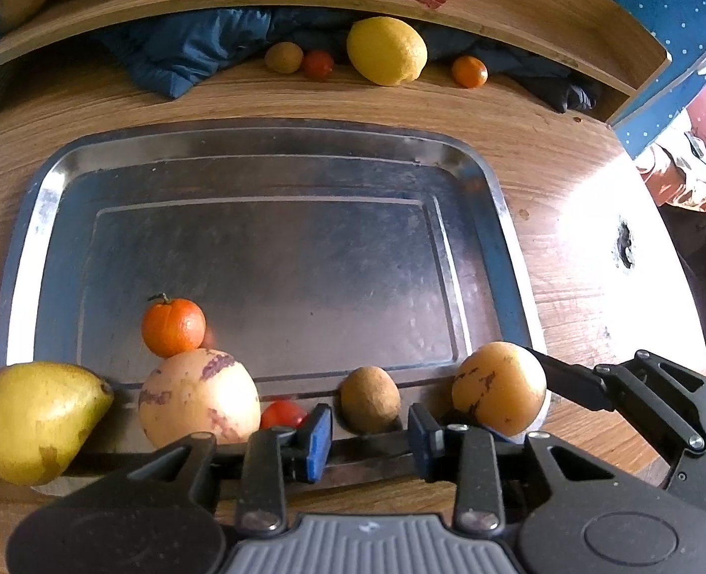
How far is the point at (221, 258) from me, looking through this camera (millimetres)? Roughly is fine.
Approximately 185mm
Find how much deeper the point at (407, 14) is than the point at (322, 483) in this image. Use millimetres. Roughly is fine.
Approximately 87mm
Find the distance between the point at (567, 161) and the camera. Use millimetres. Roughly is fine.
Approximately 288mm
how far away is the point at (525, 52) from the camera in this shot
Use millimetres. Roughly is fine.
Approximately 279mm
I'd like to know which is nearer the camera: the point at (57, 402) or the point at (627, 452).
The point at (57, 402)
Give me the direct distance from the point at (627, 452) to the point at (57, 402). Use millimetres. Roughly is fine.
Approximately 334mm
